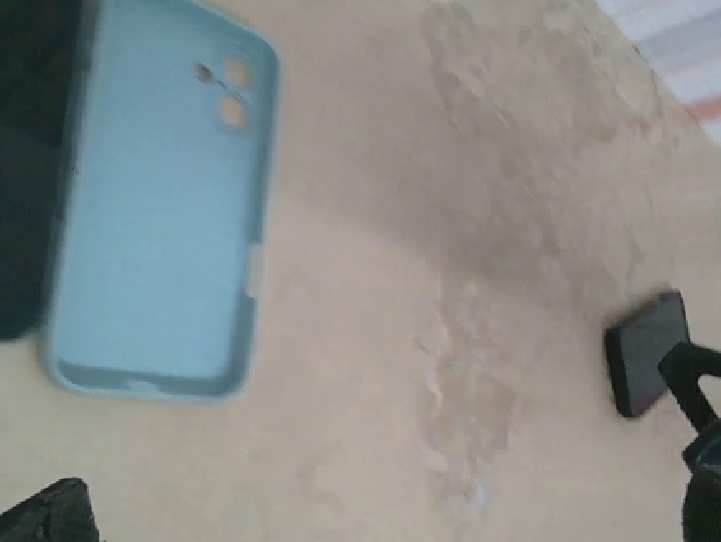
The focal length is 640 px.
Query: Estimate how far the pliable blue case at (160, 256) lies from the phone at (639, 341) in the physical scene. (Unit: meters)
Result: 0.395m
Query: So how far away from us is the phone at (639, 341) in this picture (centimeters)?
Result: 50.1cm
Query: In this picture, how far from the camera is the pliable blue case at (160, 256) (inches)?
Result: 9.1in
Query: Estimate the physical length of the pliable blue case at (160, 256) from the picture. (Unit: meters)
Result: 0.152m
